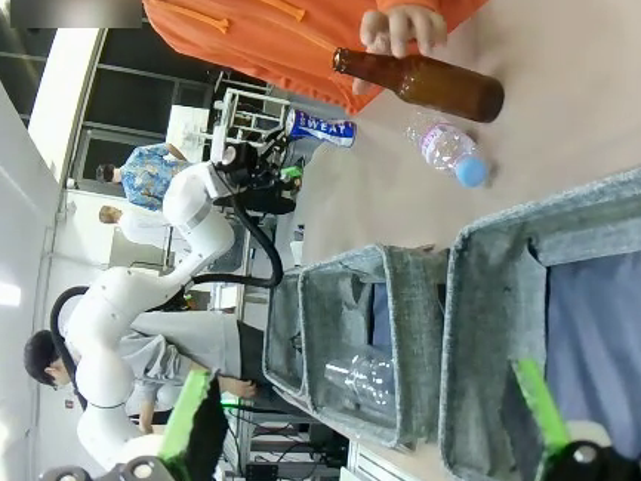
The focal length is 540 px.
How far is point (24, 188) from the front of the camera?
4.404 m

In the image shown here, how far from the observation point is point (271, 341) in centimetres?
115.3

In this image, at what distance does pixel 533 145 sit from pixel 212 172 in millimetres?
699

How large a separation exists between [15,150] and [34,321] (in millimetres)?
2142

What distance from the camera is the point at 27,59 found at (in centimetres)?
511.2

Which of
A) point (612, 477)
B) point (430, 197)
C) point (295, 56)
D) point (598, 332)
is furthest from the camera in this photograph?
point (295, 56)

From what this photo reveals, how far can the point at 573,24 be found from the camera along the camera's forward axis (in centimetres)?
44.8

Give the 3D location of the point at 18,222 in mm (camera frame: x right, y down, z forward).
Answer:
(-2783, -143, 4376)

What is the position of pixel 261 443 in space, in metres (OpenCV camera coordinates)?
(-0.322, 1.071, 2.680)

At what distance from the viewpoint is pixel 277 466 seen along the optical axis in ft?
8.109

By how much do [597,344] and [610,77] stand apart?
0.748 feet

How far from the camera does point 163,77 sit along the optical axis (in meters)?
5.878

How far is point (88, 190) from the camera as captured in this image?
18.055ft

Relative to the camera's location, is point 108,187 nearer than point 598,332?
No

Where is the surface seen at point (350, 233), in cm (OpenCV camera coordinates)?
(5.3, -1.3, 96.9)

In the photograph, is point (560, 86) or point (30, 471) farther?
point (30, 471)

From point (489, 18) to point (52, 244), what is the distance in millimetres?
5749

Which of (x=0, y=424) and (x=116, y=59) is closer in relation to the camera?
(x=0, y=424)

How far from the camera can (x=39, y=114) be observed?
5.326m

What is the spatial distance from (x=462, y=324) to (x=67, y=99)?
6.030m

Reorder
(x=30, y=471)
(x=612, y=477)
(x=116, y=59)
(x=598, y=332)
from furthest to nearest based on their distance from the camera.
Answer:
(x=116, y=59) > (x=30, y=471) > (x=598, y=332) > (x=612, y=477)

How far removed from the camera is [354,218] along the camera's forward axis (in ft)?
3.141

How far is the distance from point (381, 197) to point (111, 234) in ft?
17.073
